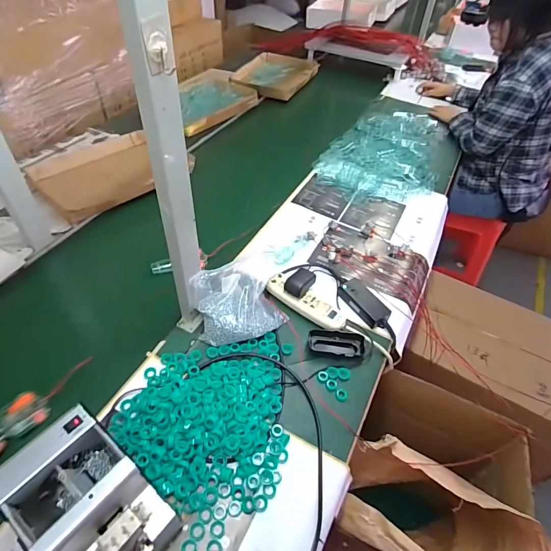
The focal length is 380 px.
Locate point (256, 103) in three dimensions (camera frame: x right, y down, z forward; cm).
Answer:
(-7.7, -69.1, 151.8)

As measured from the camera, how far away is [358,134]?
1.338m

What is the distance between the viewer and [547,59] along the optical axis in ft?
3.729

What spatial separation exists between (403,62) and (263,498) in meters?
1.930

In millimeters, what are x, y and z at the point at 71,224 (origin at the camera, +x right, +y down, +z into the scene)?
(-511, -127, 948)

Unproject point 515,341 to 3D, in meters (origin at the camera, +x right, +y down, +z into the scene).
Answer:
(0.921, 0.255, 1.453)

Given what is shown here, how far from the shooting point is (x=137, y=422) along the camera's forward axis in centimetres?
62.1

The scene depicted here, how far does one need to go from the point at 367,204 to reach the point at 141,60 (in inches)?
31.94

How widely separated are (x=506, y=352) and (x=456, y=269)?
0.668m

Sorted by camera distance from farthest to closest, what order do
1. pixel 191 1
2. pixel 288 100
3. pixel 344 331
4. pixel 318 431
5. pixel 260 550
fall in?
pixel 191 1 > pixel 288 100 > pixel 344 331 > pixel 318 431 > pixel 260 550

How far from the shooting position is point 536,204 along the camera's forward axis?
143.5 cm

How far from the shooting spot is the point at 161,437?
0.598m

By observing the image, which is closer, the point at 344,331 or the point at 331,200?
the point at 344,331

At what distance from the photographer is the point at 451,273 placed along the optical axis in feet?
6.553

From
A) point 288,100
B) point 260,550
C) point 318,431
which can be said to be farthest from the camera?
point 288,100

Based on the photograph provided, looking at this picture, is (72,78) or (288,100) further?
(288,100)

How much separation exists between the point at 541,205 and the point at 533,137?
29.6 cm

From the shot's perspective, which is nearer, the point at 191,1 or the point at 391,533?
the point at 391,533

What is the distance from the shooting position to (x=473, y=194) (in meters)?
1.466

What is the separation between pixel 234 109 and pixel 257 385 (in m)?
1.108

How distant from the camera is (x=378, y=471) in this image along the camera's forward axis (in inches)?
37.11

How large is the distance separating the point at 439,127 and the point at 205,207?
97.8 cm

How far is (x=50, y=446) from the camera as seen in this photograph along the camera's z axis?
0.458 metres
